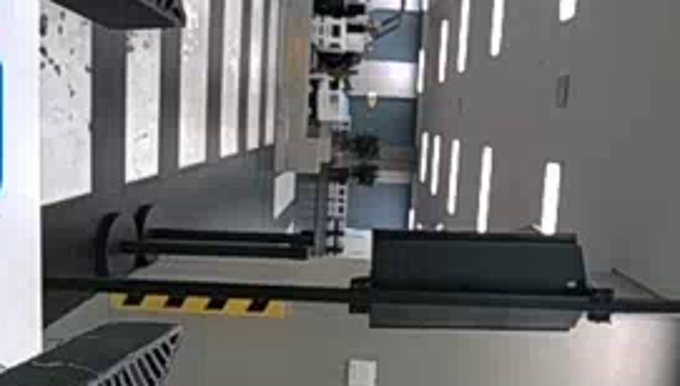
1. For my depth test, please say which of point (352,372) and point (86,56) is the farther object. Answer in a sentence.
Point (352,372) is more distant.
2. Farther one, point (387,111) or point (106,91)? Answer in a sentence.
That's point (387,111).
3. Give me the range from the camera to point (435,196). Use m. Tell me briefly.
Approximately 10.03m.
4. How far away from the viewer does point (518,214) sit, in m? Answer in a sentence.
Point (518,214) sits about 5.28m away.
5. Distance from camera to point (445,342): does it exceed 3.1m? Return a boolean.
False
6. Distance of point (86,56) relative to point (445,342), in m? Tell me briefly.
Looks like 1.95m.
